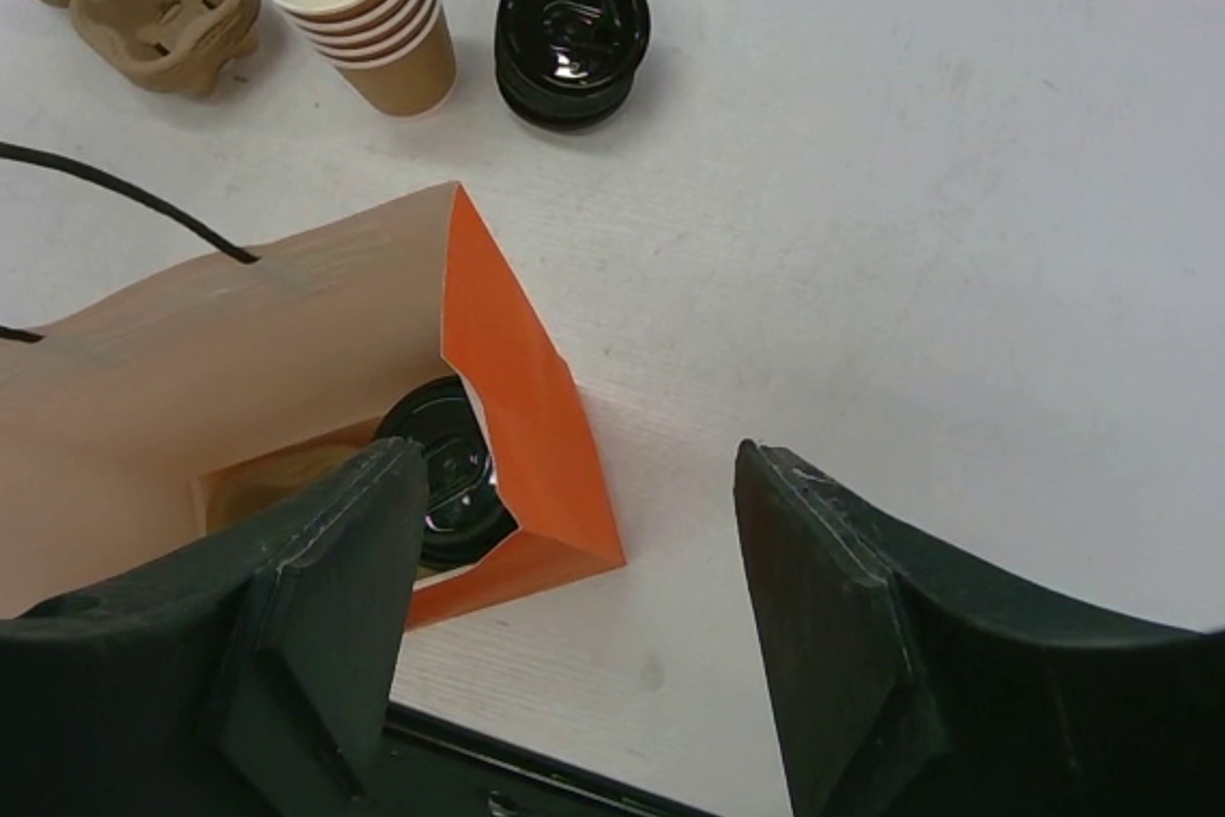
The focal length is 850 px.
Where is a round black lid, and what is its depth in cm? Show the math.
Position in the image: (572, 33)
Edge pixels: (498, 21), (646, 51)
Size in the image = sqrt((646 - 498)^2 + (51 - 21)^2) = 151 px
True size ≈ 8.6 cm
Distance = focal length * true size / size in the image = 850 * 8.6 / 151 = 48.4 cm
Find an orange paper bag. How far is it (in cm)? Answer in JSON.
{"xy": [65, 452], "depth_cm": 32.6}
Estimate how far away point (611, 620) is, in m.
0.462
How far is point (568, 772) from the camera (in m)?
0.442
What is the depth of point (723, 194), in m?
0.519
